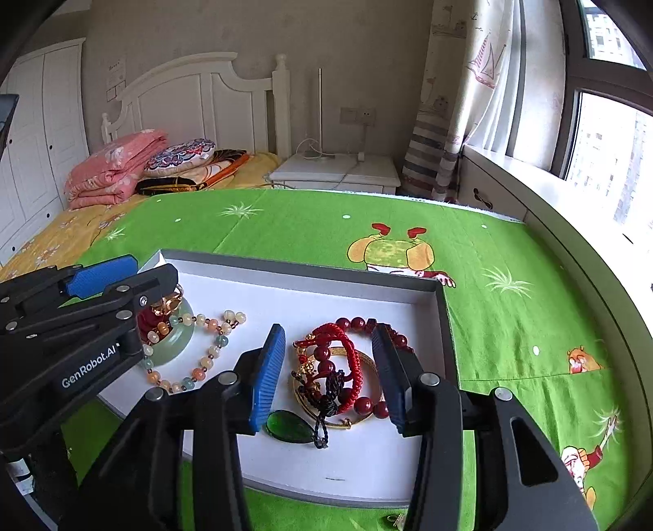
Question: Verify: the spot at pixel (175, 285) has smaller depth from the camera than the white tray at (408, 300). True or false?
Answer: true

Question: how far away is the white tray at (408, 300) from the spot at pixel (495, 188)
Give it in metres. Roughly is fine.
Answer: ~0.51 m

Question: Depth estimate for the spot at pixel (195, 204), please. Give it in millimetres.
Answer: That's 405 mm.

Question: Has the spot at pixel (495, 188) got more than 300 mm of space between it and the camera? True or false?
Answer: true

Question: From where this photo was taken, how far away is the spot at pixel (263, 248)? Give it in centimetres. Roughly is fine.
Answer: 29 cm.

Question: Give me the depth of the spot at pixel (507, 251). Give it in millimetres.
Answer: Estimated at 294 mm.

